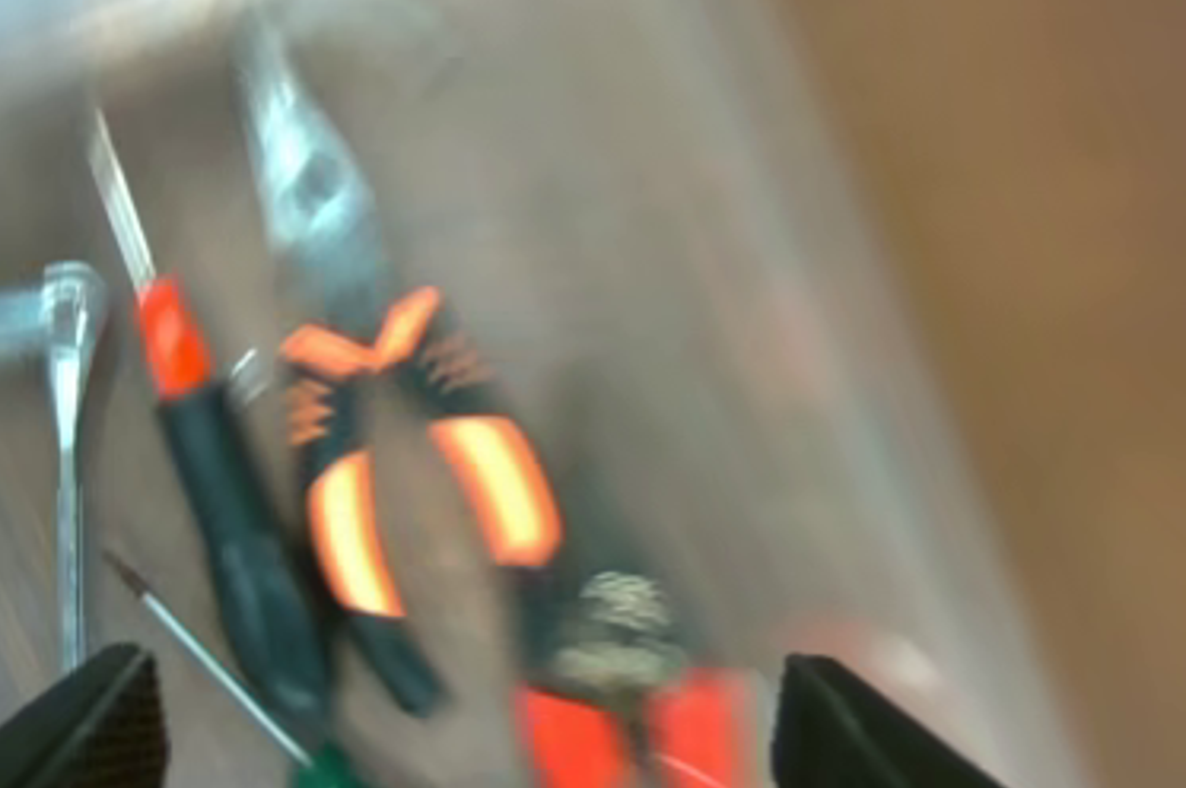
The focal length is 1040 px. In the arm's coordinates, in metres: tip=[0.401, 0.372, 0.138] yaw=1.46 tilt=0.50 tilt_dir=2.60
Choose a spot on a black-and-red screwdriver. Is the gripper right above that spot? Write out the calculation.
Black-and-red screwdriver: pixel (255, 576)
Going straight down, the gripper lands at: (329, 487)
Offset right in the image ≈ -0.016 m
Offset up in the image ≈ -0.019 m
Image right, in the arm's axes = (cos(yaw), sin(yaw)) = (cos(1.46), sin(1.46)) = (0.111, 0.994)
Image up, in the arm's axes = (-sin(yaw), cos(yaw)) = (-0.994, 0.111)
Move = offset right × image right + offset up × image up = -0.016 × (0.111, 0.994) + (-0.019) × (-0.994, 0.111) = (0.017, -0.018) m
Target = tip + move = (0.401, 0.372) + (0.017, -0.018) = (0.418, 0.354) m
Length of the move = √(0.017² + (-0.018)²) = 0.025 m
Lined up (within 0.02 m)? 0.025 ≥ 0.02, so no
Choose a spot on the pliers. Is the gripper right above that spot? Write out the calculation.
Pliers: pixel (621, 700)
Going straight down, the gripper lands at: (329, 487)
Offset right in the image ≈ 0.071 m
Offset up in the image ≈ -0.054 m
Image right, in the arm's axes = (cos(yaw), sin(yaw)) = (cos(1.46), sin(1.46)) = (0.111, 0.994)
Image up, in the arm's axes = (-sin(yaw), cos(yaw)) = (-0.994, 0.111)
Move = offset right × image right + offset up × image up = 0.071 × (0.111, 0.994) + (-0.054) × (-0.994, 0.111) = (0.062, 0.065) m
Target = tip + move = (0.401, 0.372) + (0.062, 0.065) = (0.463, 0.437) m
Length of the move = √(0.062² + 0.065²) = 0.090 m
Lined up (within 0.02 m)? 0.090 ≥ 0.02, so no
